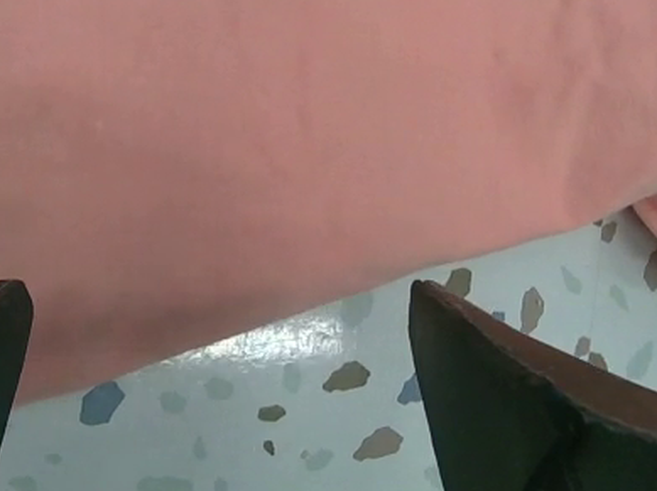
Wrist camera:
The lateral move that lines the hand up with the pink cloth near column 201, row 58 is 0.8 cm to the left.
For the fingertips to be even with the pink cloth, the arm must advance 9.7 cm.
